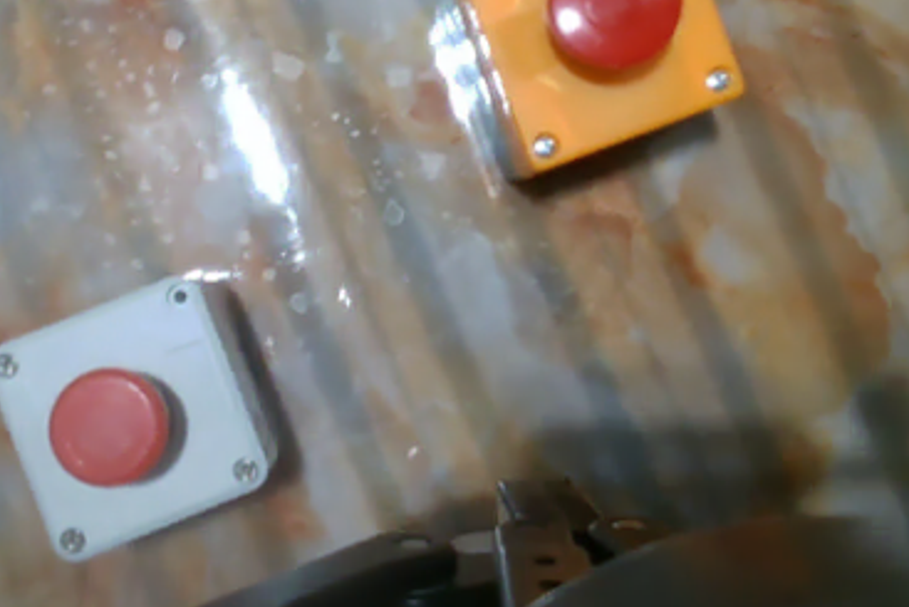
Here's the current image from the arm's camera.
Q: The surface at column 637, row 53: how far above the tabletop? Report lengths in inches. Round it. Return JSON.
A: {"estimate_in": 3}
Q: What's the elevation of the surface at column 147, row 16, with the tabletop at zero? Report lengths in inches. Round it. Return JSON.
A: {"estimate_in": 0}
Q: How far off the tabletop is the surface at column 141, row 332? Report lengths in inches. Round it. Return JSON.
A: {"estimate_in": 3}
